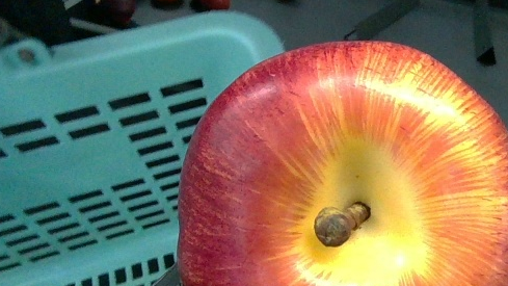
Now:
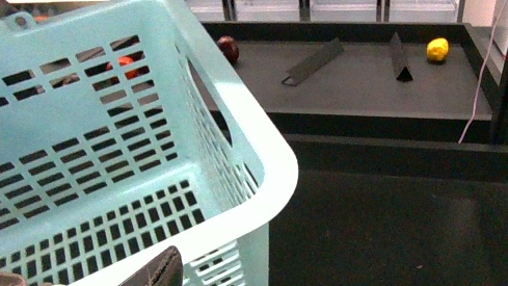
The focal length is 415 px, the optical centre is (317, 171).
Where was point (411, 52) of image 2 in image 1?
[499, 22]
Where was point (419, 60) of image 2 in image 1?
[506, 36]
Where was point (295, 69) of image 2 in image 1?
[362, 25]
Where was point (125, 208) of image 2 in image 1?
[155, 263]
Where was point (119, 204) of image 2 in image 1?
[150, 256]
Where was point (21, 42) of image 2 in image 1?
[27, 84]
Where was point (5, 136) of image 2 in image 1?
[4, 190]
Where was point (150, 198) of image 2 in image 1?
hidden
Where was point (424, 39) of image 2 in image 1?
out of view
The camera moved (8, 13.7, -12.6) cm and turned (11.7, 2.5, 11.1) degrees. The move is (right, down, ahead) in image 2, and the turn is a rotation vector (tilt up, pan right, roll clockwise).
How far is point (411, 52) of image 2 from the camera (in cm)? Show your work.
Same point in image 1: (499, 22)
Lens distortion: small
Corrected for the turn = (499, 22) rotated by (-11.7, -2.5, -11.1) degrees = (447, 86)
Shift in x = 447 - 411 = 36 px
Pixels from centre = 447 - 317 = 130 px
Depth = (focal length * move right - pixels from centre * move ahead) / shift = (415 * 8 - 130 * (-12.6)) / 36 = (3320 - (-1638)) / 36 = 4958 / 36 = 137.7 cm
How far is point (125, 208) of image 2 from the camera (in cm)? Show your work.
Same point in image 1: (155, 263)
Lens distortion: small
Corrected for the turn = (155, 263) rotated by (-11.7, -2.5, -11.1) degrees = (152, 395)
Shift in y = 395 - 208 = 187 px
Pixels from centre = 395 - 171 = 224 px
Depth = (focal length * move down - pixels from centre * move ahead) / shift = (415 * 13.7 - 224 * (-12.6)) / 187 = (5685.5 - (-2822.4)) / 187 = 8507.9 / 187 = 45.5 cm
